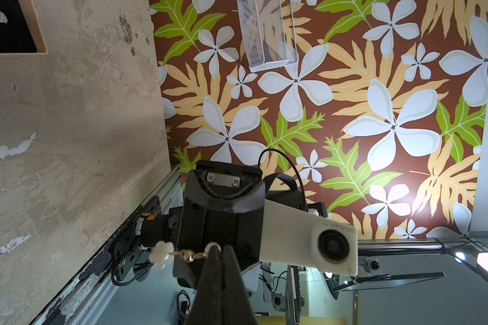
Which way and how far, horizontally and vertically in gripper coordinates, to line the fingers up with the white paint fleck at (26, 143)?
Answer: Left by 0.233 m; down by 0.038 m.
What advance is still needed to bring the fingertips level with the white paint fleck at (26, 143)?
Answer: 0.165 m.
